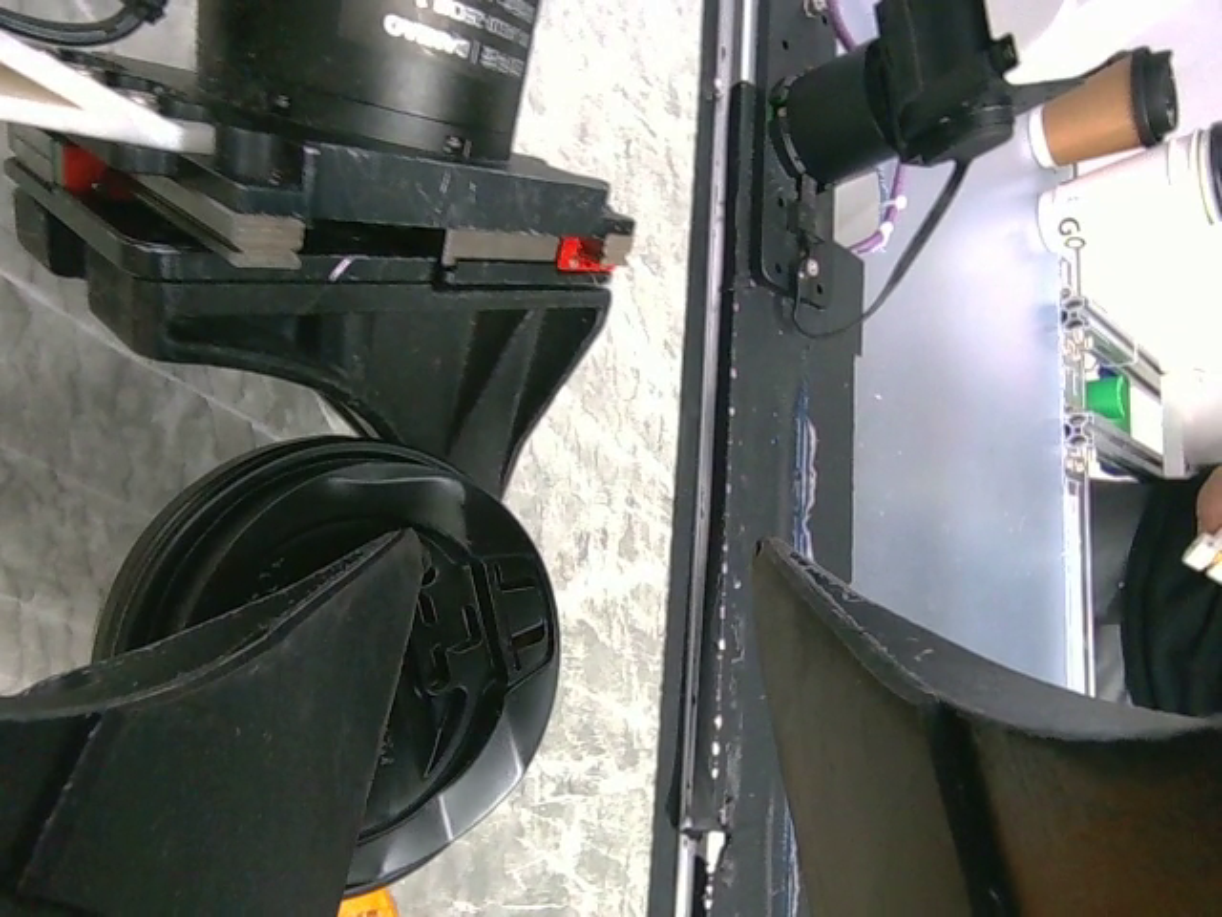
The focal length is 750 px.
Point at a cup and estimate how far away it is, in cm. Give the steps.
Position in the image: (1165, 190)
Opposite edges: (1124, 160), (1149, 232)
Apparent size = √((1149 − 1124)² + (232 − 160)²) = 76 px
Real size ≈ 6.9 cm
Distance = focal length × real size ÷ apparent size = 750 × 6.9 ÷ 76 = 68.1 cm
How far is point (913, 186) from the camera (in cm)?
54.5
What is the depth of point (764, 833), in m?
0.39
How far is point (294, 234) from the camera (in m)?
0.10
